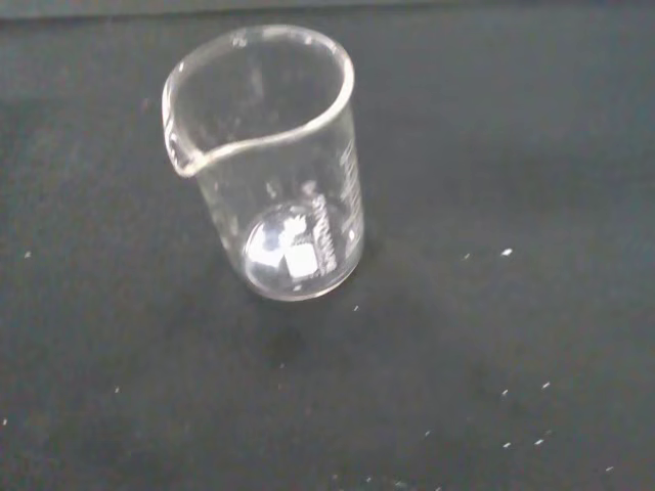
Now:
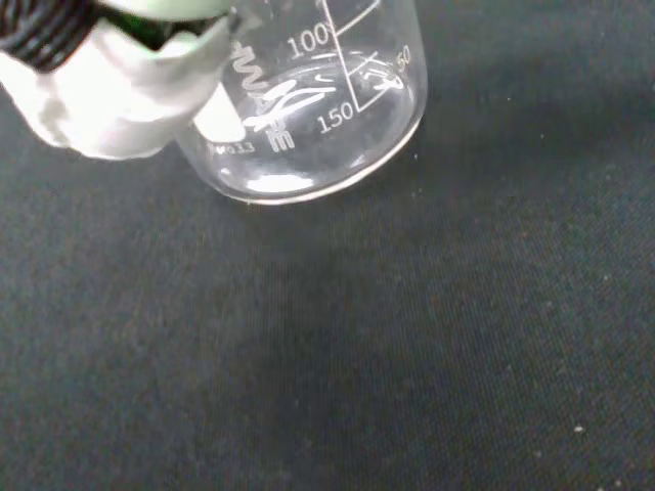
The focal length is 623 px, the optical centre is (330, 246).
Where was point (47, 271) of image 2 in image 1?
[80, 249]
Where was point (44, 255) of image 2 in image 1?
[79, 239]
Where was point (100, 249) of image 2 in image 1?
[108, 243]
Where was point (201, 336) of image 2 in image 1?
[151, 300]
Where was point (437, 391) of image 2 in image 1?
[240, 343]
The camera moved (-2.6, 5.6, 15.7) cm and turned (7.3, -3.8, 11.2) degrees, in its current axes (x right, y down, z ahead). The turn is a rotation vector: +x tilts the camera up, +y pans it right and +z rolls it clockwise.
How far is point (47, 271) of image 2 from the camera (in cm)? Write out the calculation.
Same point in image 1: (80, 249)
Lens distortion: small
Corrected for the turn = (80, 249) rotated by (-7.3, 3.8, -11.2) degrees = (137, 372)
Parallax in y = 372 - 271 = 101 px
Pixels from centre = 372 - 246 = 126 px
Depth = (focal length * move down - pixels from centre * move ahead) / parallax = (623 * 5.6 - 126 * 15.7) / 101 = (3488.8 - 1978.2) / 101 = 1510.6 / 101 = 15.0 cm
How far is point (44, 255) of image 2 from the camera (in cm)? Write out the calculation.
Same point in image 1: (79, 239)
Lens distortion: small
Corrected for the turn = (79, 239) rotated by (-7.3, 3.8, -11.2) degrees = (134, 362)
Parallax in y = 362 - 255 = 107 px
Pixels from centre = 362 - 246 = 116 px
Depth = (focal length * move down - pixels from centre * move ahead) / parallax = (623 * 5.6 - 116 * 15.7) / 107 = (3488.8 - 1821.2) / 107 = 1667.6 / 107 = 15.6 cm
